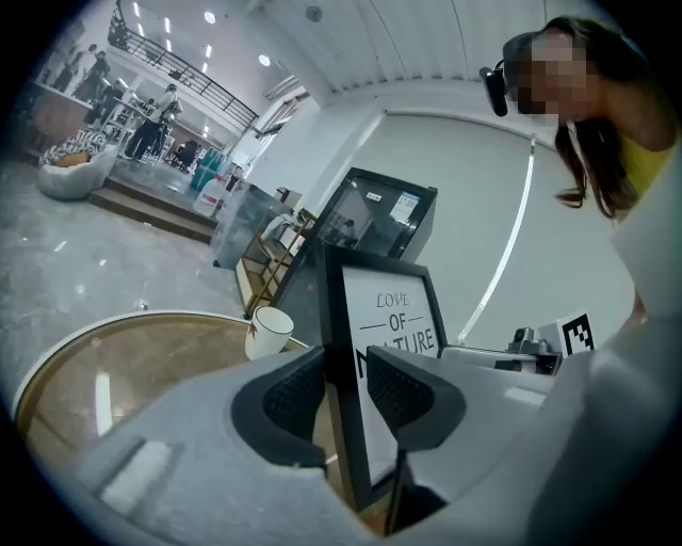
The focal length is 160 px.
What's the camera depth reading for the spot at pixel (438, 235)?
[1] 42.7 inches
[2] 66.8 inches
1
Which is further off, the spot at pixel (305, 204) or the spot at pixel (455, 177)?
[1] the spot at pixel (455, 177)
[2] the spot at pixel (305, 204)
2
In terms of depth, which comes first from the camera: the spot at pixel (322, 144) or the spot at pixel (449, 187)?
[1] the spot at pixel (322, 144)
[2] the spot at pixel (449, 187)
2
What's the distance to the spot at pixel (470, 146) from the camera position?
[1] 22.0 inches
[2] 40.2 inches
2
